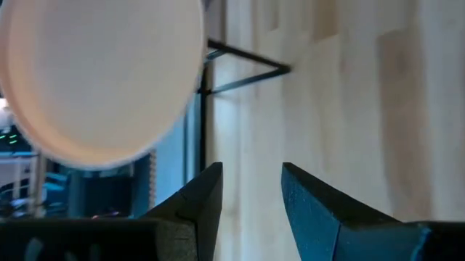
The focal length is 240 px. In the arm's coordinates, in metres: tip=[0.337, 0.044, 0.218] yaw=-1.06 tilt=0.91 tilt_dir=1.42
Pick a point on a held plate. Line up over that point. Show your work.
Held plate: at (102, 80)
Spot straight below the gripper: (385, 170)
Gap right in the picture: about -0.131 m
Gap up in the picture: about 0.073 m
Picture right, in the arm's axes = (cos(yaw), sin(yaw)) = (cos(-1.06), sin(-1.06)) = (0.489, -0.872)
Picture up, in the arm's axes = (-sin(yaw), cos(yaw)) = (0.872, 0.489)
Move = gap right * picture right + gap up * picture up = -0.131 * (0.489, -0.872) + 0.073 * (0.872, 0.489) = (0.000, 0.150) m
New position = tip + move = (0.337, 0.044) + (0.000, 0.150) = (0.337, 0.194) m
Length of the move = sqrt(0.000^2 + 0.150^2) = 0.150 m
Lined up already (within 0.02 m)? 0.150 >= 0.02, so no
